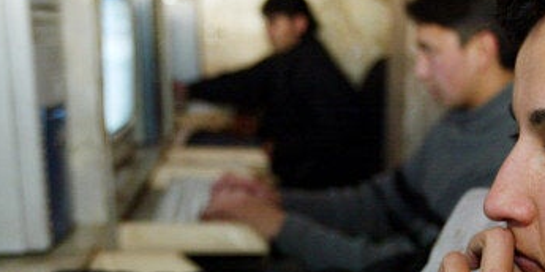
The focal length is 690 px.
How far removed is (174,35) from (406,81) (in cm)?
128

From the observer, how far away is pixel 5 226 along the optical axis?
3.34 ft

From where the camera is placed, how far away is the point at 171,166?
196cm

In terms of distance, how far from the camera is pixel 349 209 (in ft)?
6.08

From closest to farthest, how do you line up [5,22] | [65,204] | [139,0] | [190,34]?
[5,22]
[65,204]
[139,0]
[190,34]

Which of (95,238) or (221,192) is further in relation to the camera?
(221,192)

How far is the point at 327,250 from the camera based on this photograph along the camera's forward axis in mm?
1479

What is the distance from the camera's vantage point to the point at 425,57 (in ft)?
4.86

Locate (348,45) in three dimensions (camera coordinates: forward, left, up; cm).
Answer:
(234, -26, 31)

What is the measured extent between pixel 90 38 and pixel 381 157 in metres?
1.07

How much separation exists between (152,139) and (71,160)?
99 cm

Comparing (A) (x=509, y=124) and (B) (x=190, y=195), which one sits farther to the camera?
(B) (x=190, y=195)

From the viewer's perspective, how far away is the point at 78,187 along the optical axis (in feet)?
3.99

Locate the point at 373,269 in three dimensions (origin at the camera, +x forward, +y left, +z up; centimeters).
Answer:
(97, -14, -19)

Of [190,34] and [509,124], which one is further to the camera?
[190,34]

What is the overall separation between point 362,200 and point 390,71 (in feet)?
1.17

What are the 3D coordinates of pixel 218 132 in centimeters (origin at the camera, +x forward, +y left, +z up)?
(267, 20, 1)

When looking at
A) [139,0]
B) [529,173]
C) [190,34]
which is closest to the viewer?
[529,173]

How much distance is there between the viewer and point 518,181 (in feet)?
1.74

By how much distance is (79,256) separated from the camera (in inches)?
42.4

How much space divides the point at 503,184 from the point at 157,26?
5.79 ft

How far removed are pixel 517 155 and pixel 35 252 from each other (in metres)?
0.78

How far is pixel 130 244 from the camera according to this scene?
1268 millimetres
